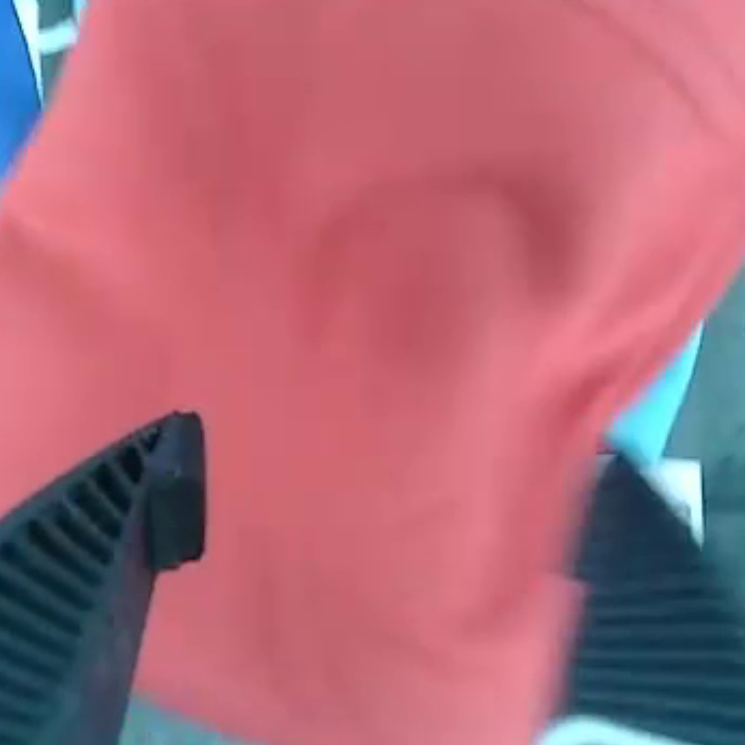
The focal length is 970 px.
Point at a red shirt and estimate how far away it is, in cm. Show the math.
Position in the image: (425, 199)
Edges: (56, 89), (662, 369)
Apparent size = √((662 - 56)² + (369 - 89)²) = 668 px
Physical size ≈ 12.8 cm
Depth = focal length · physical size / apparent size = 970 · 12.8 / 668 = 18.6 cm
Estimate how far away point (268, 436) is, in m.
0.19
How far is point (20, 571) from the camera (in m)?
0.10
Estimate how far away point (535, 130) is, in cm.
17.0
